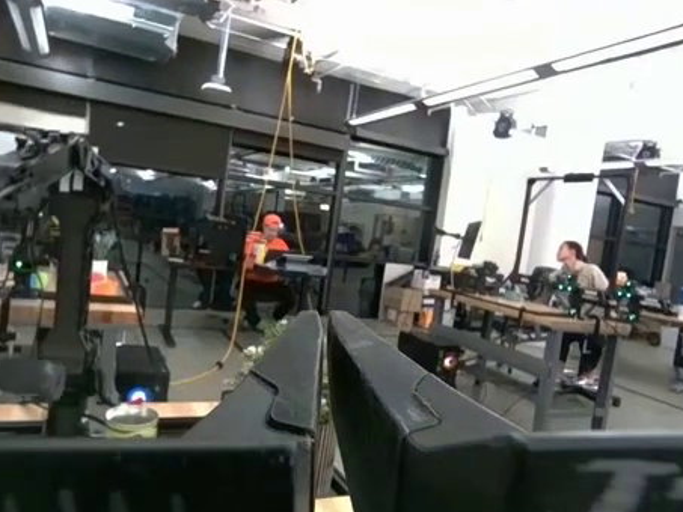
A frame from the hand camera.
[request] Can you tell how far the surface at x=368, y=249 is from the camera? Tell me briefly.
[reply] The camera is separated from the surface at x=368, y=249 by 524 cm.
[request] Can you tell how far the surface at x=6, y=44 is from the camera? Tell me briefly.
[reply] In camera coordinates, the surface at x=6, y=44 has a depth of 370 cm.
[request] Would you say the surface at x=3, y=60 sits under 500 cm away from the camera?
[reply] yep
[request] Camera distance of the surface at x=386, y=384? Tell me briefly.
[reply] Seen from the camera, the surface at x=386, y=384 lies at a depth of 7 cm.
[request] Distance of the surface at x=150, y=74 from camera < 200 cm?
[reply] nope
